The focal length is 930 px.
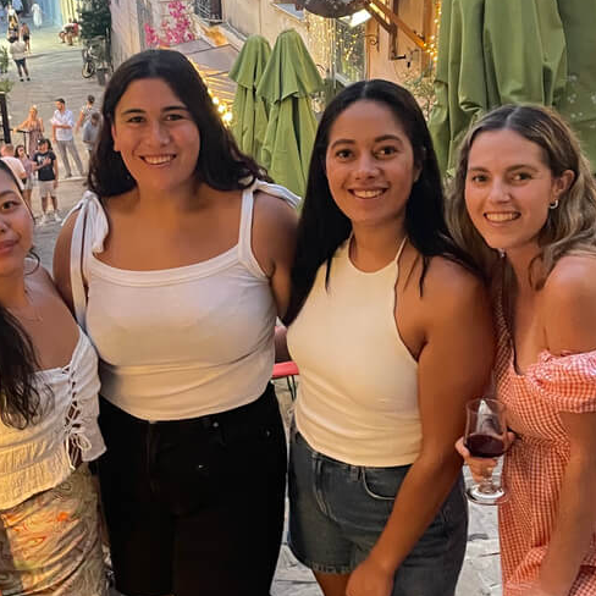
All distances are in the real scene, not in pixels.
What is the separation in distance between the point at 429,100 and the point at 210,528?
5414 millimetres

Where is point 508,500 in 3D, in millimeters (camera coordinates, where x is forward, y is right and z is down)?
(1876, 403, 387)

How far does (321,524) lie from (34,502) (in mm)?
587

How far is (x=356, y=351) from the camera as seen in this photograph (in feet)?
5.86

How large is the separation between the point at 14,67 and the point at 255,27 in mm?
22173

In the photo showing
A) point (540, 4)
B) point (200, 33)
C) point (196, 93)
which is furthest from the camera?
point (200, 33)

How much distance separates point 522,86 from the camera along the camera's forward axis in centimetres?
347

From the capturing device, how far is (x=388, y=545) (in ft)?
6.06

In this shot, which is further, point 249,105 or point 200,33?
point 200,33

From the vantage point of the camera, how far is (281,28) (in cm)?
1094

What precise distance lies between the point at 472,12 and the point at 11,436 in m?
2.59

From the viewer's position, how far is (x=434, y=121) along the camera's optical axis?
3841mm

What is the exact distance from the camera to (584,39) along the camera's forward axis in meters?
3.68

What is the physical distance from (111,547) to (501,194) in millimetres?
1165

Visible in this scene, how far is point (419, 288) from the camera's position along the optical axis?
1.75 meters

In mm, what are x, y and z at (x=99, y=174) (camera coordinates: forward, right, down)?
(2023, -438, -274)

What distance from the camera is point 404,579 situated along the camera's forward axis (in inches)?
74.8

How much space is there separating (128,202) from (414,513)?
87cm

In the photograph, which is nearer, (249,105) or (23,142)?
(249,105)

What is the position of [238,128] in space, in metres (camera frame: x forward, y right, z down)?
(7.49, -0.48, -1.37)

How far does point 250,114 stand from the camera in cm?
739

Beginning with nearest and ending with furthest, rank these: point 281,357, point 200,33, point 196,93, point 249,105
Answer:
point 196,93
point 281,357
point 249,105
point 200,33

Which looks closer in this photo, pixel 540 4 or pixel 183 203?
pixel 183 203
